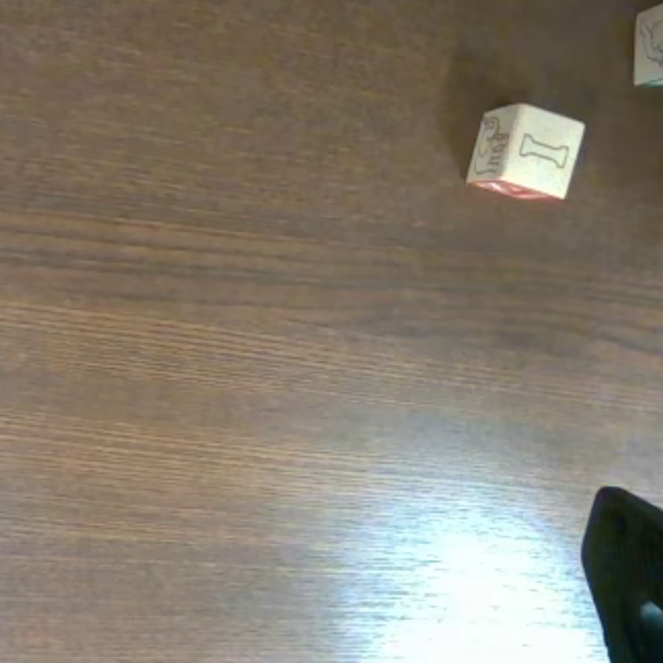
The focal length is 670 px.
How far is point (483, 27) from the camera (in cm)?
28.0
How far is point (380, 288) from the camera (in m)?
0.287
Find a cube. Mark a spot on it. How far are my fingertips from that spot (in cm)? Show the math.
Where the fingertips would meet: at (257, 530), depth ~ 9.5 cm
Cube: at (530, 138), depth ~ 25.6 cm
Ahead = object depth - fingertip depth = 25.6 - 9.5 = 16.1 cm
Right of the fingertips ~ 10.4 cm
Down from the fingertips ~ -9.4 cm
Total distance = sqrt(ahead**2 + right**2 + down**2) = sqrt(16.1**2 + 10.4**2 + (-9.4)**2) = 21.3 cm
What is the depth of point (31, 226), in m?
0.260
